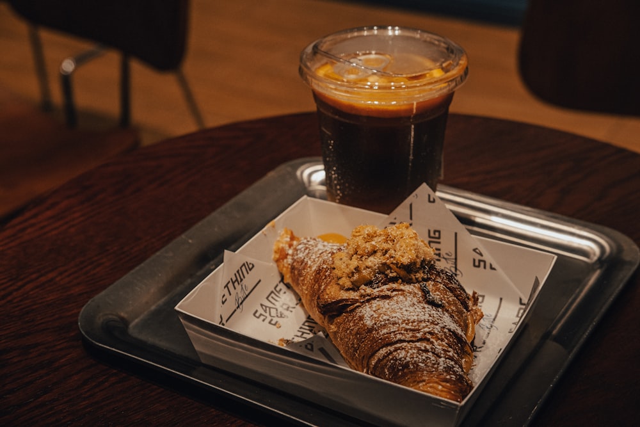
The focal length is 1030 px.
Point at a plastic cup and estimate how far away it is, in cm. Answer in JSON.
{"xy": [381, 109], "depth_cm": 58.6}
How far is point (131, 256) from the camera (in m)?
0.62
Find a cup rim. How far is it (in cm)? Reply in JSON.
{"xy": [382, 88], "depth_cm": 57.7}
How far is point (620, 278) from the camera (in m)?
0.58
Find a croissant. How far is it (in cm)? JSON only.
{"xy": [386, 306], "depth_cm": 52.3}
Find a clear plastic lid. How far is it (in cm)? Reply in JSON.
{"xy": [384, 66], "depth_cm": 60.8}
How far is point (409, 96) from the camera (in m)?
0.58
